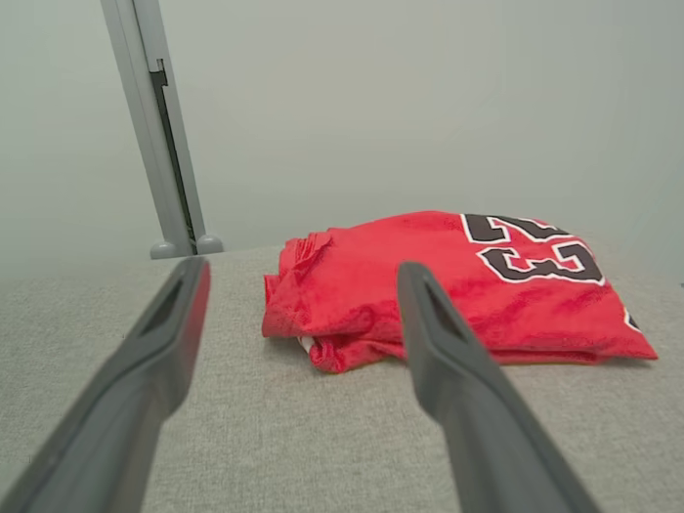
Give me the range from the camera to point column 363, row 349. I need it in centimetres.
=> around 27.0 centimetres
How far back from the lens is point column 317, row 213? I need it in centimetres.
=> around 70.6 centimetres
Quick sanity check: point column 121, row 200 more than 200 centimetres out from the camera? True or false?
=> false
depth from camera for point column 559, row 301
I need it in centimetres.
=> around 28.5 centimetres
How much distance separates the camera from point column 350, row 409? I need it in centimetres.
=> around 24.9 centimetres
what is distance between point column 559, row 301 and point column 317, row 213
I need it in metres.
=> around 0.461 metres
